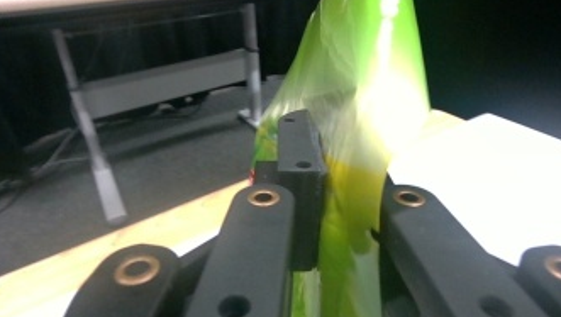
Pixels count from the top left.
[request] Where along the depth axis is the spot at [7, 104], counting from the camera, in feet?
[reply] 5.3
[request] Where along the depth axis is the spot at [194, 151], counting from the camera, in feet?
[reply] 5.6
[request] Where along the depth axis is the spot at [519, 185], counting from the camera, in feet?
[reply] 1.2
[request] Where along the depth axis is the spot at [126, 85], counting from the camera, in feet?
[reply] 5.0
[request] Where along the depth axis is the spot at [72, 229], counting from the camera, in feet?
[reply] 4.3
